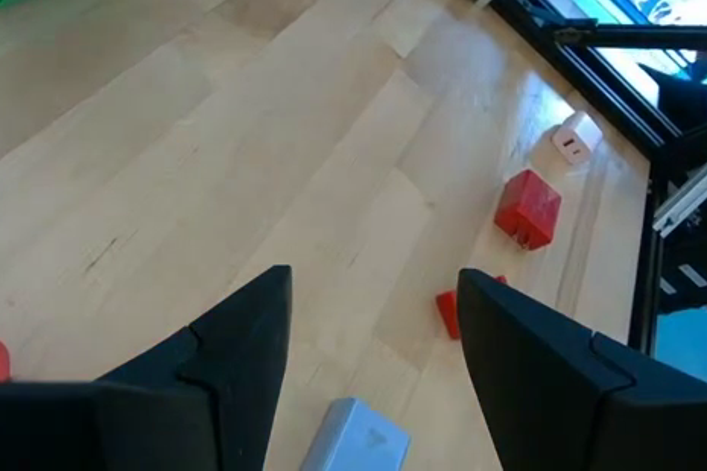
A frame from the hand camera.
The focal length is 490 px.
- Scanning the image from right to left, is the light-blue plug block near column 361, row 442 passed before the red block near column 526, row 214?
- No
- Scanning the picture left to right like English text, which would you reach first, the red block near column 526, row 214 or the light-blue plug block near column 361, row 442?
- The light-blue plug block
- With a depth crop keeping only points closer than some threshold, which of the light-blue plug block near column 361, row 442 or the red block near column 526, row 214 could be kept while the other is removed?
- The light-blue plug block
